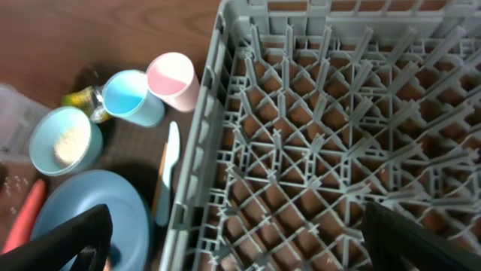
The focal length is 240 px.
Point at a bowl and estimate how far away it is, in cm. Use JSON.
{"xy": [68, 117], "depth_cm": 44.0}
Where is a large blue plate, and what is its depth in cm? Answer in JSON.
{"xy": [95, 187], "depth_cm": 40.2}
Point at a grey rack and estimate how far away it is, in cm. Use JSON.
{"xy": [336, 123], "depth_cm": 38.1}
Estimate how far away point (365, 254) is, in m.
0.087
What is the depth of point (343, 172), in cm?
35.3
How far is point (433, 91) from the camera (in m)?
0.343
